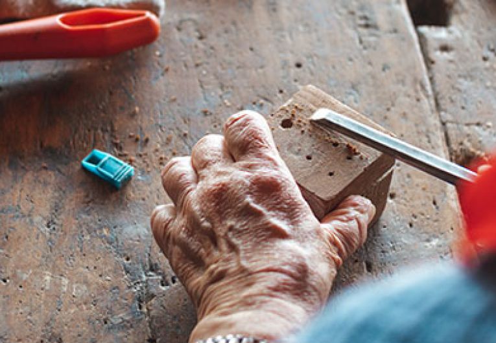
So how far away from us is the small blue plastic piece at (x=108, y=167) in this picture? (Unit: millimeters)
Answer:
about 655 mm
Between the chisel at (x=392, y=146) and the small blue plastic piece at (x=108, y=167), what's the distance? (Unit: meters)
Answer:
about 0.193 m
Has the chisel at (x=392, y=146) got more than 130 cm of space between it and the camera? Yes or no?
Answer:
no
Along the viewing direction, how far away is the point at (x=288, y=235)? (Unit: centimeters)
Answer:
about 54.4 cm
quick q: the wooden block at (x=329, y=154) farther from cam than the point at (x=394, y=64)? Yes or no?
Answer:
no
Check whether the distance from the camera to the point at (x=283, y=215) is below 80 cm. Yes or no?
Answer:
yes
